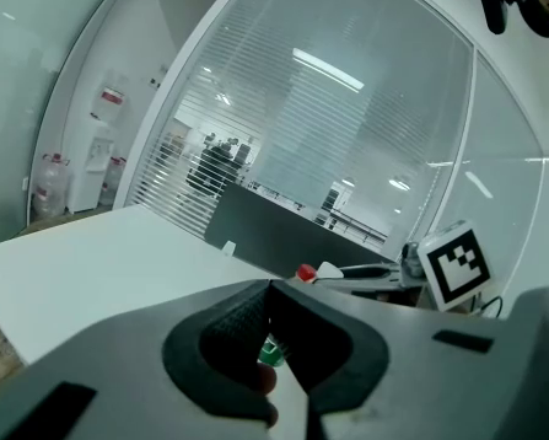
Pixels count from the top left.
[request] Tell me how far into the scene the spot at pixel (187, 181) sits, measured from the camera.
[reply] ~660 mm
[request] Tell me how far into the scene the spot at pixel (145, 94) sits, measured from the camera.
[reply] ~1504 mm
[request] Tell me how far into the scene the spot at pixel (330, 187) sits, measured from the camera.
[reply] ~711 mm
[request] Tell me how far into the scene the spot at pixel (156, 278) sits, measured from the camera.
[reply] ~396 mm
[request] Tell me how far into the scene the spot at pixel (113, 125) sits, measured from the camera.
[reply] ~1226 mm
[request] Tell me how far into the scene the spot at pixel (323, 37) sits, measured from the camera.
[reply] ~523 mm
